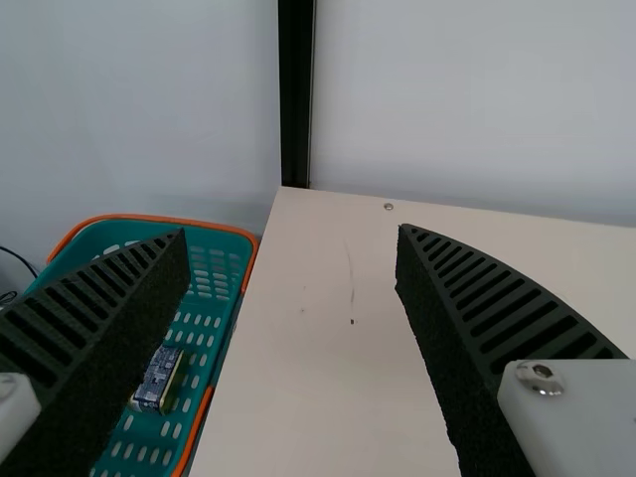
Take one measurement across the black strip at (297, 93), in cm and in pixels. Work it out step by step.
Actual span ≈ 4.0 cm
Endpoints: (280, 93), (311, 93)
Span in the image = 311 − 280 = 31 px
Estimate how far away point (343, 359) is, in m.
0.406
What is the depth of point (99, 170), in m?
0.695
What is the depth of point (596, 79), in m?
0.470
